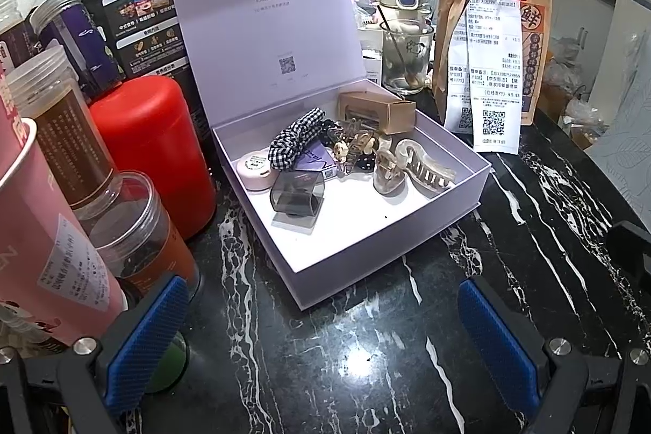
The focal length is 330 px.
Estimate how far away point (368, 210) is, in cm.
33.8
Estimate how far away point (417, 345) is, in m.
0.23
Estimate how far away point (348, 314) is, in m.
0.26
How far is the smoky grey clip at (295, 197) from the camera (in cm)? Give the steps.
Actual span: about 4.5 cm
Edges: (295, 216), (297, 171)
Apparent span = sqrt((297 - 295)^2 + (216 - 171)^2) = 45 px
Depth = focal length * actual span / apparent span = 330 * 4.5 / 45 = 33.0 cm
